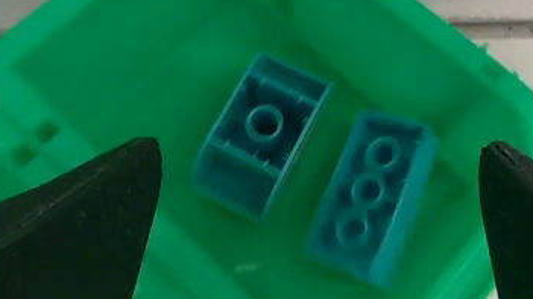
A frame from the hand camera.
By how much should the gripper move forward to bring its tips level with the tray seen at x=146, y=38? 8.0cm
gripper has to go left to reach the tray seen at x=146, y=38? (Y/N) Y
